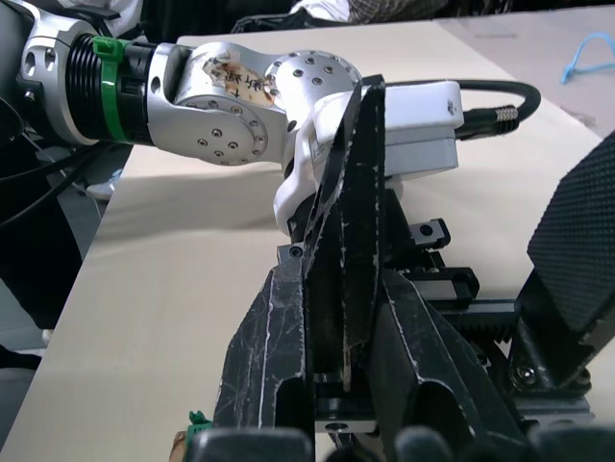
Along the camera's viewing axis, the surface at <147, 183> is 0.280 meters out.
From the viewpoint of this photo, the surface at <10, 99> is 0.186 meters away.
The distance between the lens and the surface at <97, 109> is 0.192 meters.
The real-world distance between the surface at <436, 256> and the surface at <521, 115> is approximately 0.057 meters.
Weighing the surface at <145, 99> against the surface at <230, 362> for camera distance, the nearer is the surface at <230, 362>.
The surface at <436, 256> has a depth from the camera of 0.141 meters.
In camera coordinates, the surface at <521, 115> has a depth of 0.129 meters.
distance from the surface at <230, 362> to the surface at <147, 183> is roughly 0.248 meters
